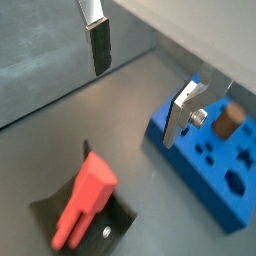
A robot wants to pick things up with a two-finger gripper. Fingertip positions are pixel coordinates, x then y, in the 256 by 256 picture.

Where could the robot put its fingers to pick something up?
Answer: [[215, 112], [238, 137]]

